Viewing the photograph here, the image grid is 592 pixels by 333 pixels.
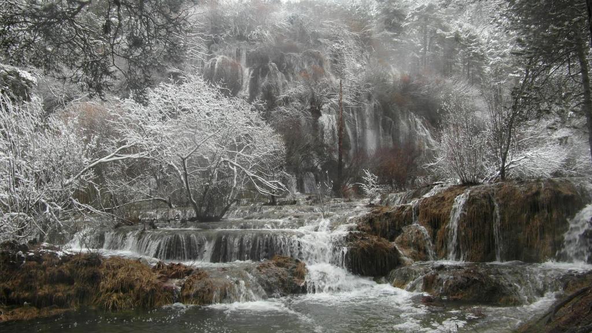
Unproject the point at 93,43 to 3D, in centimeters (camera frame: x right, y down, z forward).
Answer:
(-278, -170, 505)

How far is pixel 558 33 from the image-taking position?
4.99m

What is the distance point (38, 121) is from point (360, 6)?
32678 mm

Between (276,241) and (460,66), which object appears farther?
(460,66)

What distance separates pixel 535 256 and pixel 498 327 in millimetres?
3588

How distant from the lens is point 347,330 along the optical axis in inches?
214

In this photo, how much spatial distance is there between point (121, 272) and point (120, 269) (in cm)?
10

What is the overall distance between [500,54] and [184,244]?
15159 millimetres

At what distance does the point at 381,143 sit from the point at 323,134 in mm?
4617

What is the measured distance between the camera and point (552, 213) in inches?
312

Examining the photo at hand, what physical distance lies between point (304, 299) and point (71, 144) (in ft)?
20.2

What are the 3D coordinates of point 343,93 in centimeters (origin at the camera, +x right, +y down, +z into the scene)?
(306, -475, 2391)

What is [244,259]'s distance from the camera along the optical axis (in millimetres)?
9648

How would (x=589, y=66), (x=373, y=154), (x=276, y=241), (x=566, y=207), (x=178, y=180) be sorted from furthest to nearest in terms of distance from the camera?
1. (x=373, y=154)
2. (x=178, y=180)
3. (x=276, y=241)
4. (x=566, y=207)
5. (x=589, y=66)

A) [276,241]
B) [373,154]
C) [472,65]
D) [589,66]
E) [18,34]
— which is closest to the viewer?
[18,34]

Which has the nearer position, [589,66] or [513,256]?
[589,66]

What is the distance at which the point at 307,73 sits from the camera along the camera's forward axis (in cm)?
2577

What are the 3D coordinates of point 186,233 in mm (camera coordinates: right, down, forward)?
(-3102, 1891, 10422)

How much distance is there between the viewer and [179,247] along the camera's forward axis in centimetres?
1010

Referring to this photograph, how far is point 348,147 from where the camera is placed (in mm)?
23781

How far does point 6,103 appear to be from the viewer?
21.9 feet

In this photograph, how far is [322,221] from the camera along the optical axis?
11375 mm

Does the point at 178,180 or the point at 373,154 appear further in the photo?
the point at 373,154
